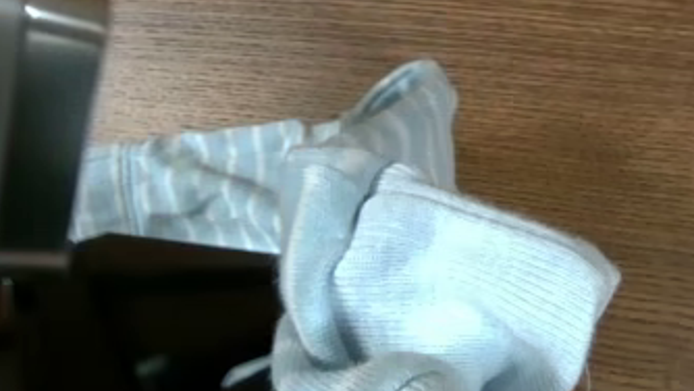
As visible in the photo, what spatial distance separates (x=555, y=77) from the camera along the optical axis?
0.703 feet

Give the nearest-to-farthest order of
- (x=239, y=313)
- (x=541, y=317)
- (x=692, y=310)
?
(x=541, y=317), (x=239, y=313), (x=692, y=310)

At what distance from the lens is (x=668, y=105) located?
20.3 centimetres

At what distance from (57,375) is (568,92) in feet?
0.543

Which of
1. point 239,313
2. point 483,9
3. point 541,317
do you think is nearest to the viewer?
point 541,317

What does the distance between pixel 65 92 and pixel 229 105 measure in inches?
6.02

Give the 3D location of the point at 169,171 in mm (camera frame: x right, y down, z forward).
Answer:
(-60, -8, 245)

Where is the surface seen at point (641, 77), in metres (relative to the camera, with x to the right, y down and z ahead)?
(0.094, -0.038, 0.206)

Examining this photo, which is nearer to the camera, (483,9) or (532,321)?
(532,321)

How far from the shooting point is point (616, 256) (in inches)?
8.10

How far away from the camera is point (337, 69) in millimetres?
237

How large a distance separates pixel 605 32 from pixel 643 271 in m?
0.078

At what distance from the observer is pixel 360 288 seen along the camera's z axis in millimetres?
93

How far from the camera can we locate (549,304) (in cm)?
8.9

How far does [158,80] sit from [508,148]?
0.423ft

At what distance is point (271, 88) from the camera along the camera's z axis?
0.800 feet

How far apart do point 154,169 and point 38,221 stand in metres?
0.146

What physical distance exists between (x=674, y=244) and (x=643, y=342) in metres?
0.033

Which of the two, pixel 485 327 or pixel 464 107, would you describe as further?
pixel 464 107

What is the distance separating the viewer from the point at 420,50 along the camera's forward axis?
229 mm

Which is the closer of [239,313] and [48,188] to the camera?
[48,188]

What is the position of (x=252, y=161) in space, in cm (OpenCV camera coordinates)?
(-3.1, -1.1, 23.7)

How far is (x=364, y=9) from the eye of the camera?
9.24 inches
